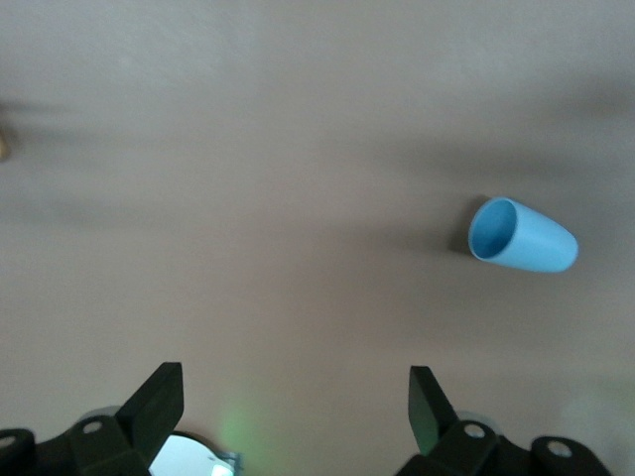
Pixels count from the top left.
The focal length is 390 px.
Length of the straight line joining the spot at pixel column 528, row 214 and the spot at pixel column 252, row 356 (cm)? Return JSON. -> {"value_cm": 40.1}
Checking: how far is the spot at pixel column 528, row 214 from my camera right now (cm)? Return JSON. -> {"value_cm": 41.8}
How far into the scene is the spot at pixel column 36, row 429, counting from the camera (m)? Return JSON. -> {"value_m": 0.584}
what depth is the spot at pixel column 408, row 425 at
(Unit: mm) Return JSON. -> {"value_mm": 617}
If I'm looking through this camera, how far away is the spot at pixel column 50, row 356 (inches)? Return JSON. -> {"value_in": 21.0}
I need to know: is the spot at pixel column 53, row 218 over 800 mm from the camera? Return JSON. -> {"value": false}
